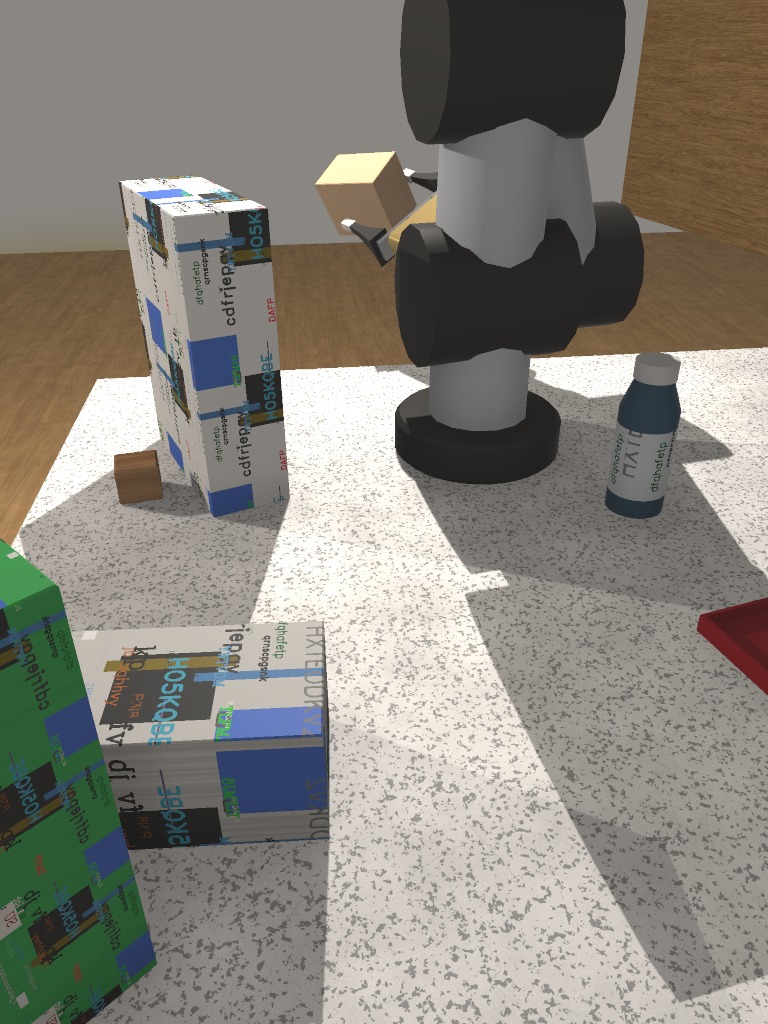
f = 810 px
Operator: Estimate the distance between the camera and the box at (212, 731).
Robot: Estimated at 332mm.
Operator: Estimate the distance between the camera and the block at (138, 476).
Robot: Estimated at 614mm.
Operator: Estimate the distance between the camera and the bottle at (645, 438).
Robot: Estimated at 567mm.
